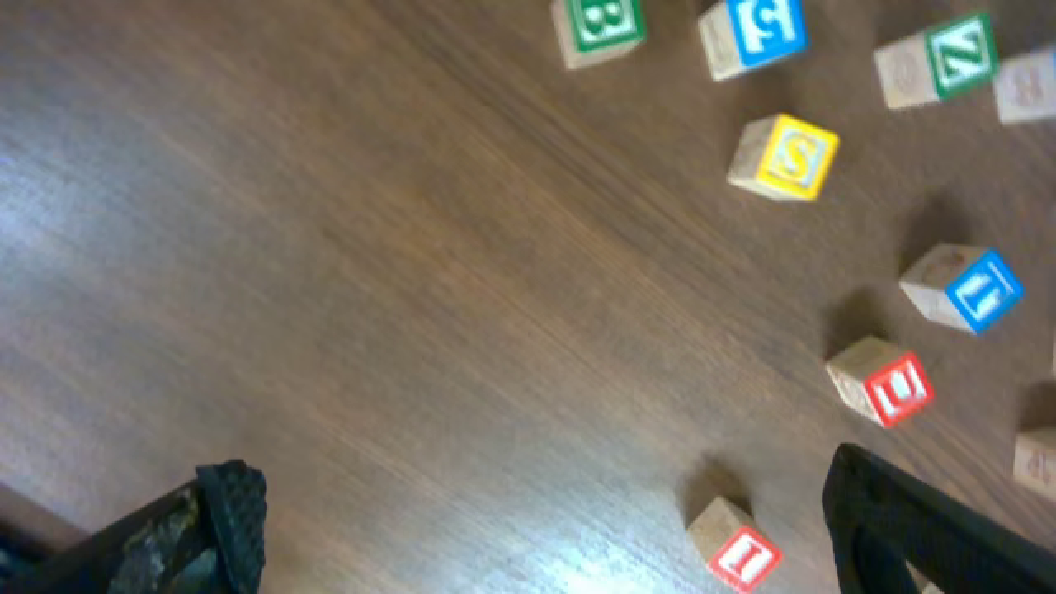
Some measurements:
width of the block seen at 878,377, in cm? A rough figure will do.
4 cm
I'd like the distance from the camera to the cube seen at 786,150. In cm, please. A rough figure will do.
Close to 24 cm.
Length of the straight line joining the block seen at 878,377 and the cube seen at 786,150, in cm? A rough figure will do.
~12 cm
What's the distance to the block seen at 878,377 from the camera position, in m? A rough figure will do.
I'd estimate 0.26 m.
